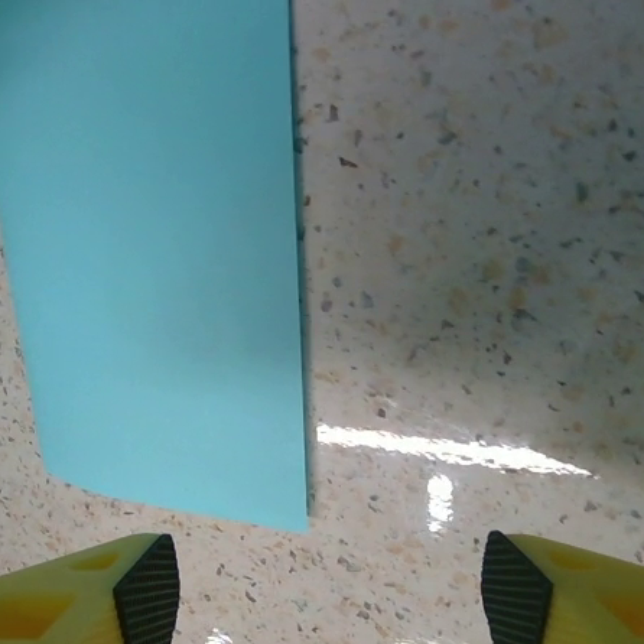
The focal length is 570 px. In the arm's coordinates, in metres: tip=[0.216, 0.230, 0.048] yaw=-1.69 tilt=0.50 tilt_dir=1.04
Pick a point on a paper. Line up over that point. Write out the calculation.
Paper: pixel (136, 119)
Where the gripper would land: (411, 462)
Offset right in the picture ≈ -0.071 m
Offset up in the picture ≈ 0.077 m
Picture right, in the arm's axes = (cos(yaw), sin(yaw)) = (cos(-1.69), sin(-1.69)) = (-0.119, -0.993)
Picture up, in the arm's axes = (-sin(yaw), cos(yaw)) = (0.993, -0.119)
Move = offset right · picture right + offset up · picture up = -0.071 · (-0.119, -0.993) + 0.077 · (0.993, -0.119) = (0.085, 0.061) m
Target = tip + move = (0.216, 0.230) + (0.085, 0.061) = (0.301, 0.291) m
Distance to move = √(0.085² + 0.061²) = 0.105 m
Lined up already (within 0.02 m)? 0.105 ≥ 0.02, so no
